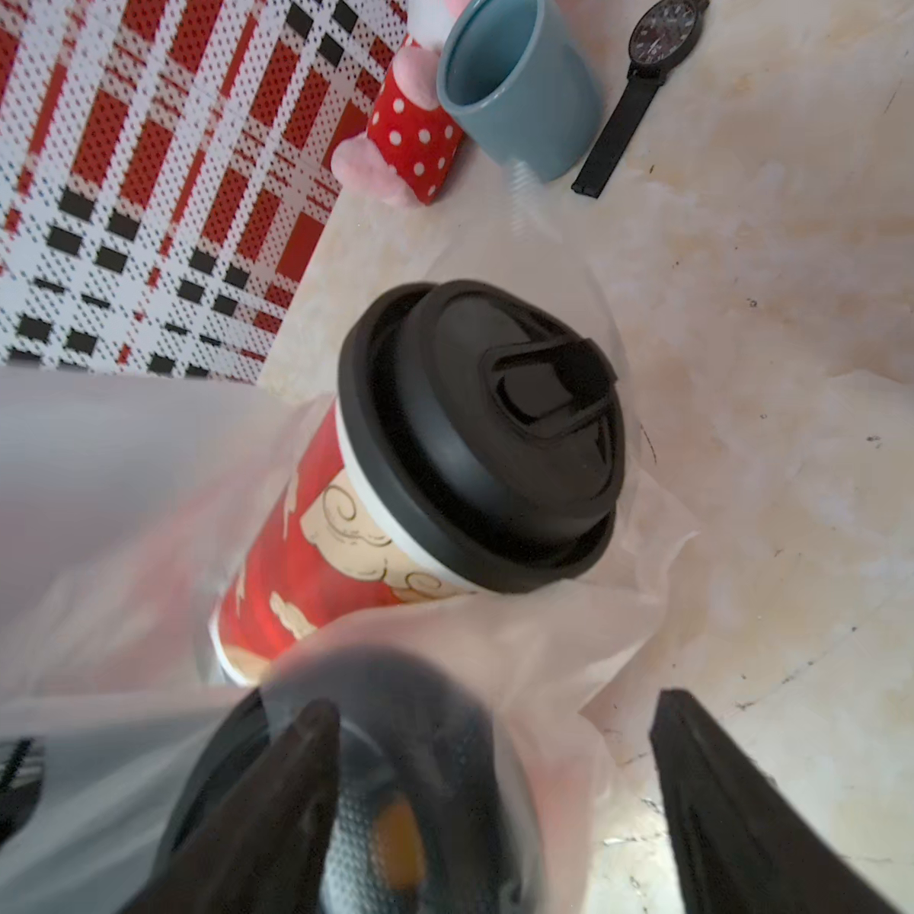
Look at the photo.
Between the plush toy and the grey-blue mug, the end-of-arm tool is nearest to the grey-blue mug.
